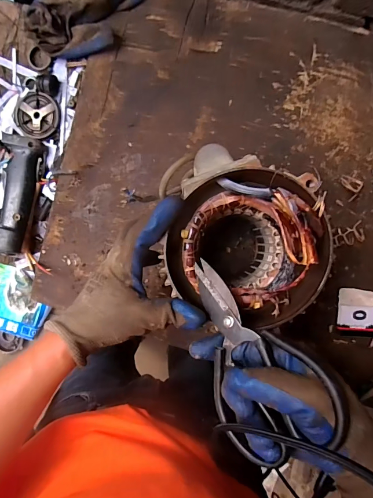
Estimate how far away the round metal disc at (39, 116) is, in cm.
48.9
